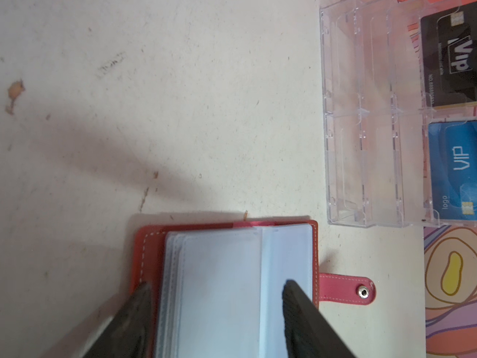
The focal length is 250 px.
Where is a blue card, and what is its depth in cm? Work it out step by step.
Location: (465, 168)
Opposite edges: (462, 121), (469, 220)
Size in the image = √((469 − 462)² + (220 − 121)²) = 99 px
Real size ≈ 8.7 cm
Depth = focal length × real size / size in the image = 250 × 8.7 / 99 = 22.0 cm
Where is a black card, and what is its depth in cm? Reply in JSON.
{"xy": [452, 54], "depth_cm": 23.2}
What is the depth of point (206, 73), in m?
0.136
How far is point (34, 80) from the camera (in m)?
0.083
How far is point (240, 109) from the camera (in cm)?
15.3
